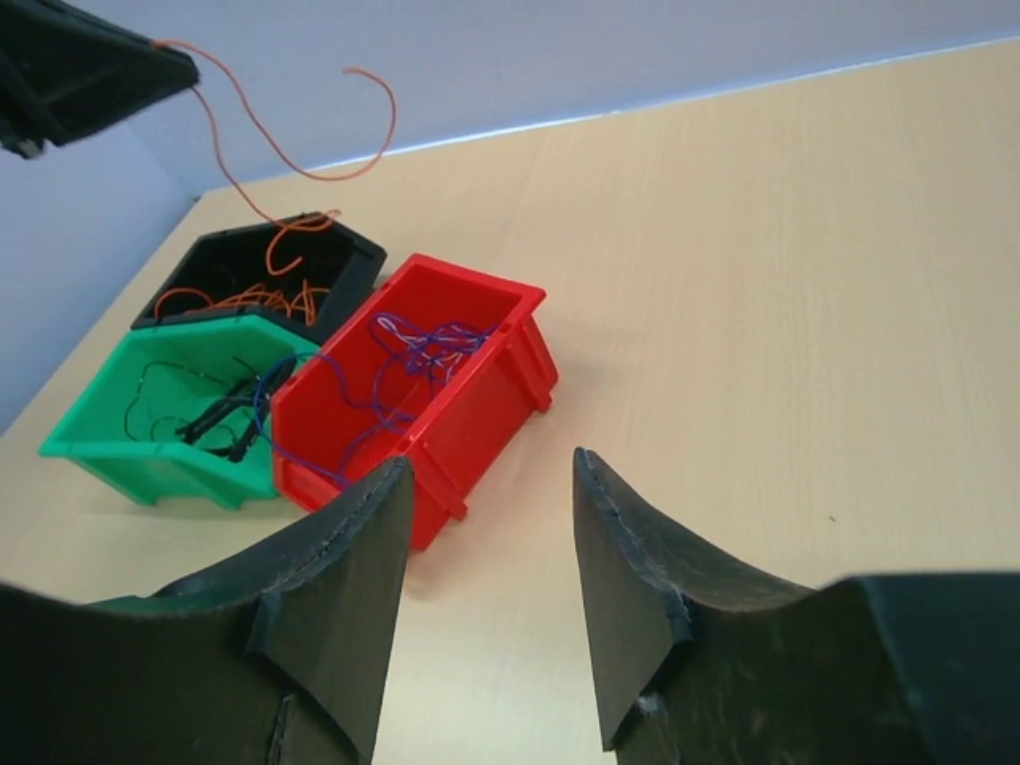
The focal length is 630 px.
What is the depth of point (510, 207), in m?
0.576
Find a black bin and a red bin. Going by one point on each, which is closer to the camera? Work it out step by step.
Black bin: at (220, 266), depth ≈ 58.7 cm
Red bin: at (466, 421), depth ≈ 35.9 cm
Comparison: 35.9 < 58.7
Answer: red bin
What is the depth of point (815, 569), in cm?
29.4
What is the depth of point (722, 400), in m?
0.370
